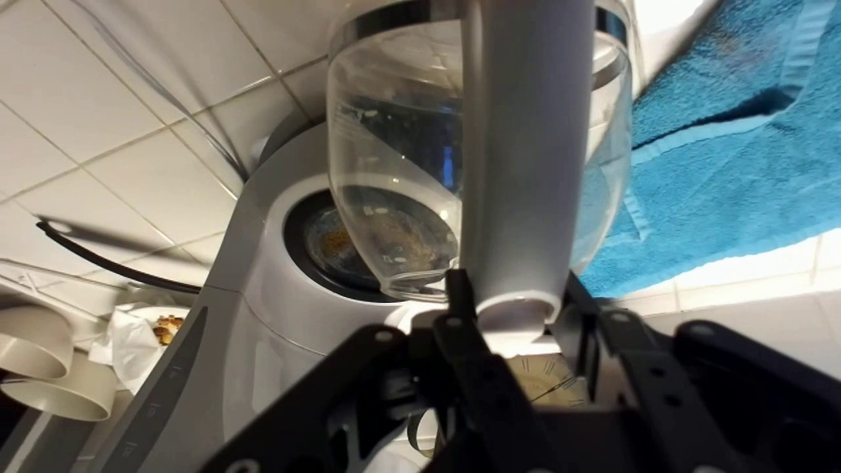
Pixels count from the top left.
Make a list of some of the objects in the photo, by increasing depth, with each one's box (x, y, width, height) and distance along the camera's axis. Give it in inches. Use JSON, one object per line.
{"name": "blue towel", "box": [582, 0, 259, 297], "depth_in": 12.4}
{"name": "white paper bag", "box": [88, 292, 101, 102], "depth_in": 22.3}
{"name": "beige mug", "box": [0, 305, 74, 73], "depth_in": 23.1}
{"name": "beige mug", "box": [0, 352, 116, 69], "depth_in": 26.9}

